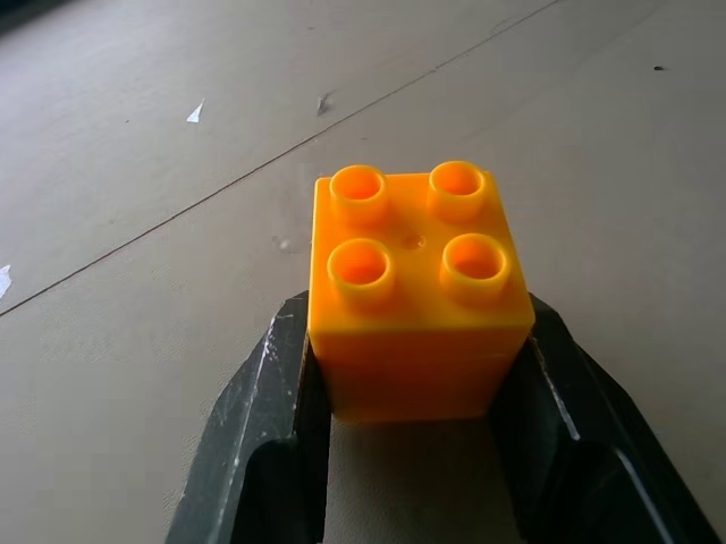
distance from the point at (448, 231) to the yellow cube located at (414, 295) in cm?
1.5 centimetres
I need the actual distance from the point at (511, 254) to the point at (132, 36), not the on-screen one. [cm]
26.0 centimetres
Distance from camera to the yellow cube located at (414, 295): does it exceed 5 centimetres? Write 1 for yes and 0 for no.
1
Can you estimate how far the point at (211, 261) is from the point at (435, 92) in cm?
10.2 centimetres
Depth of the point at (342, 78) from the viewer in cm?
17.9 centimetres
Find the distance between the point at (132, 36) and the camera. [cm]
24.1 centimetres
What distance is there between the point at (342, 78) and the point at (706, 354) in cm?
15.2 centimetres
